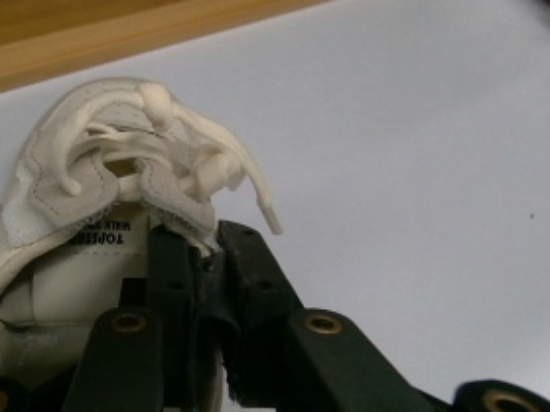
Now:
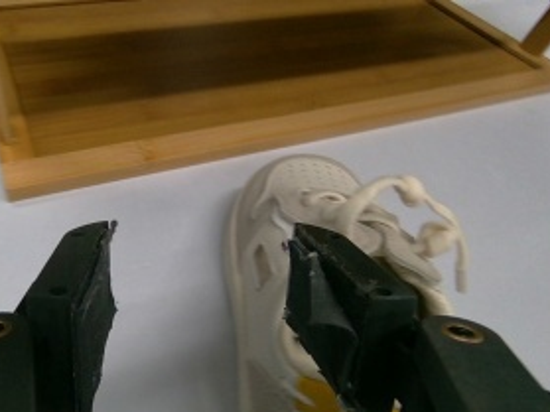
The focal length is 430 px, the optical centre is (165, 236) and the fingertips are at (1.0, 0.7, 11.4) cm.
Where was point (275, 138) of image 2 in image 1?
[105, 49]
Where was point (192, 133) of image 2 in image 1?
out of view
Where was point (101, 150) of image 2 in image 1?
out of view
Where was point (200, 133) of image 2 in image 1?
[4, 49]
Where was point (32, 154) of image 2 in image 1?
out of view
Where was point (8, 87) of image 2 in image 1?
out of view
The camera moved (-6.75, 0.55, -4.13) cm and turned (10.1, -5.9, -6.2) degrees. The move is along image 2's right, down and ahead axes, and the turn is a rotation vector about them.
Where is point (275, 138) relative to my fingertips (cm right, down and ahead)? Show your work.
Same point in image 1: (105, 49)
Lens distortion: small
With the camera's turn undone = (105, 49) rotated by (-10.1, 5.9, 6.2) degrees = (167, 132)
Shift in x = 167 - 275 = -108 px
Pixels from centre = 167 - 165 = 2 px
Depth = (focal length · move right - pixels from centre · move ahead) / shift = (430 · (-6.75) - 2 · (-4.13)) / (-108) = (-2902.5 - (-8.26)) / (-108) = -2894.24 / (-108) = 26.8 cm
Right of the camera = (x - centre x) · depth / focal length = (275 - 165) · 26.8 / 430 = 6.9 cm
Down from the camera = (y - centre y) · depth / focal length = (138 - 236) · 26.8 / 430 = -6.1 cm
Offset = (right, down, depth) - fingertips = (6.9, -6.1, 26.8) - (1.0, 0.7, 11.4) = (5.9, -6.8, 15.4) cm
Would closing now pinch that exact spot? no
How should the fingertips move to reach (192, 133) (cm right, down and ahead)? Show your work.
Same point in image 1: out of view, so can't triangulate
Depth ≈ 26.1 cm
Right of the camera = (x - centre x) · depth / focal length = (192 - 165) · 26.1 / 430 = 1.6 cm
Down from the camera = (y - centre y) · depth / focal length = (133 - 236) · 26.1 / 430 = -6.3 cm
Offset = (right, down, depth) - fingertips = (1.6, -6.3, 26.1) - (1.0, 0.7, 11.4) = (0.6, -7.0, 14.7) cm
Would closing now pinch that exact spot? no
